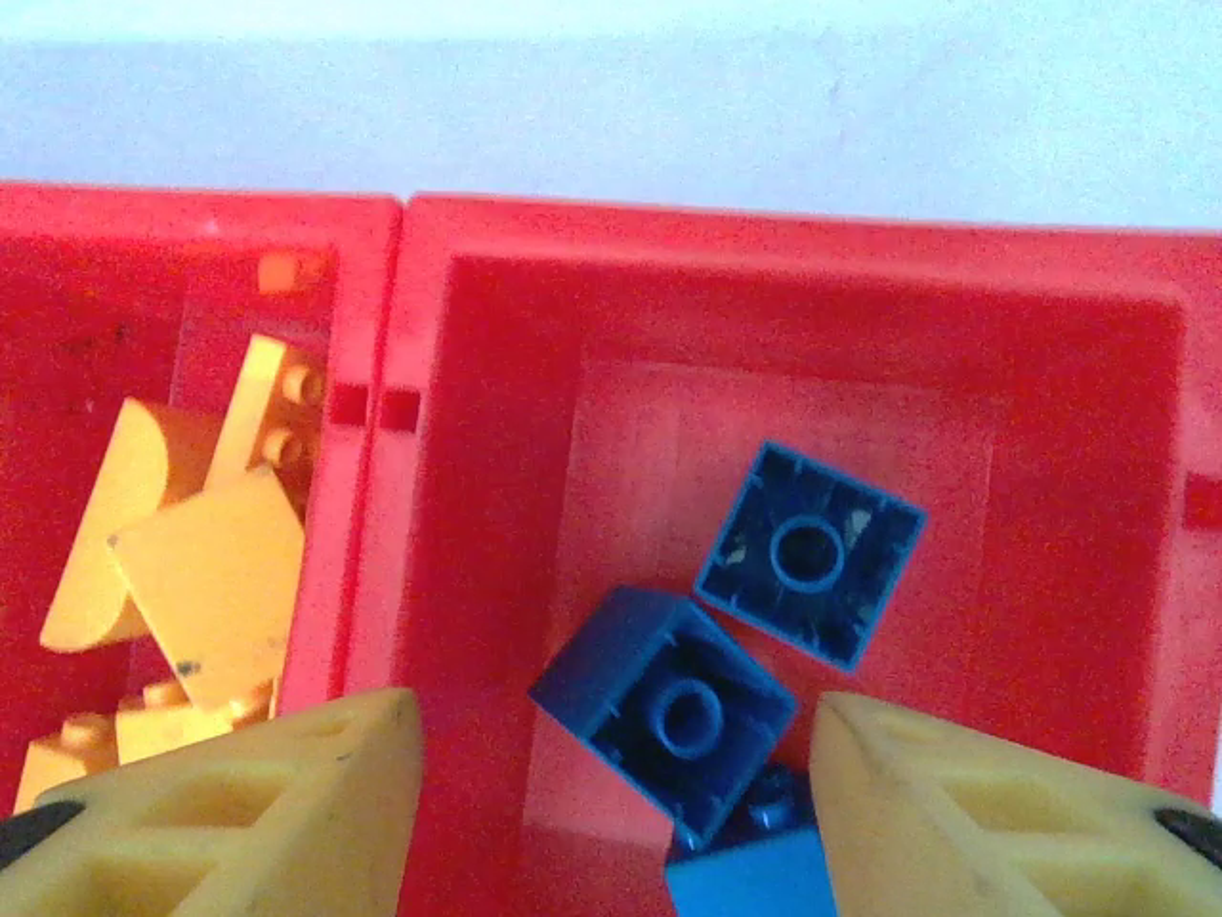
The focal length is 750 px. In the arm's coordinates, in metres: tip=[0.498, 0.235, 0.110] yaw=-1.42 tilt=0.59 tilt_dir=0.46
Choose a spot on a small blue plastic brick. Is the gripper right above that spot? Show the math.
Small blue plastic brick: at (652, 682)
Where the gripper would land: (669, 659)
Error right in the image ≈ -0.004 m
Error up in the image ≈ -0.004 m
Image right, in the arm's axes = (cos(yaw), sin(yaw)) = (cos(-1.42), sin(-1.42)) = (0.150, -0.989)
Image up, in the arm's axes = (-sin(yaw), cos(yaw)) = (0.989, 0.150)
Move = error right × image right + error up × image up = -0.004 × (0.150, -0.989) + (-0.004) × (0.989, 0.150) = (-0.005, 0.003) m
New position = tip + move = (0.498, 0.235) + (-0.005, 0.003) = (0.493, 0.238) m
Distance to move = √((-0.005)² + 0.003²) = 0.006 m
Lined up (within 0.02 m)? 0.006 < 0.02, so yes
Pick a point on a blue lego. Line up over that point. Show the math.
Blue lego: at (766, 864)
Where the gripper would land: (669, 659)
Error right in the image ≈ 0.017 m
Error up in the image ≈ -0.039 m
Image right, in the arm's axes = (cos(yaw), sin(yaw)) = (cos(-1.42), sin(-1.42)) = (0.150, -0.989)
Image up, in the arm's axes = (-sin(yaw), cos(yaw)) = (0.989, 0.150)
Move = error right × image right + error up × image up = 0.017 × (0.150, -0.989) + (-0.039) × (0.989, 0.150) = (-0.036, -0.023) m
New position = tip + move = (0.498, 0.235) + (-0.036, -0.023) = (0.462, 0.212) m
Distance to move = √((-0.036)² + (-0.023)²) = 0.043 m
Already lined up (within 0.02 m)? 0.043 ≥ 0.02, so no
